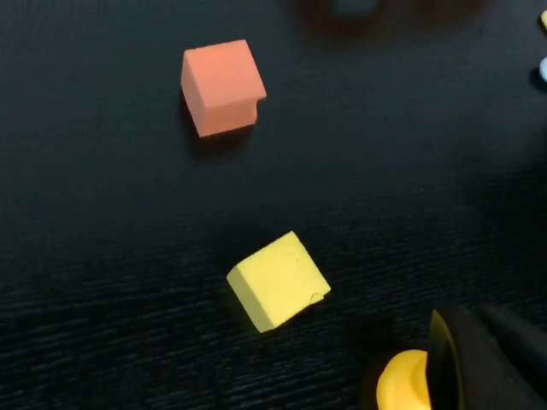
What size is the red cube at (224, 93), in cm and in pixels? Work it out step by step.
True span ≈ 5.0 cm
Edges: (212, 45), (233, 129)
Apparent span = sqrt((233 - 212)^2 + (129 - 45)^2) = 87 px
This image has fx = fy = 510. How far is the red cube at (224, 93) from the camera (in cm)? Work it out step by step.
Depth = focal length * true span / apparent span = 510 * 5.0 / 87 = 29.3 cm
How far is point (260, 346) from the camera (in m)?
0.282
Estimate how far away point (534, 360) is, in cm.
8.7
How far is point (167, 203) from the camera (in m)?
0.297
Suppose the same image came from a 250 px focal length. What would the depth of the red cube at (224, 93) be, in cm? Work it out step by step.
Depth = focal length * true span / apparent span = 250 * 5.0 / 87 = 14.4 cm
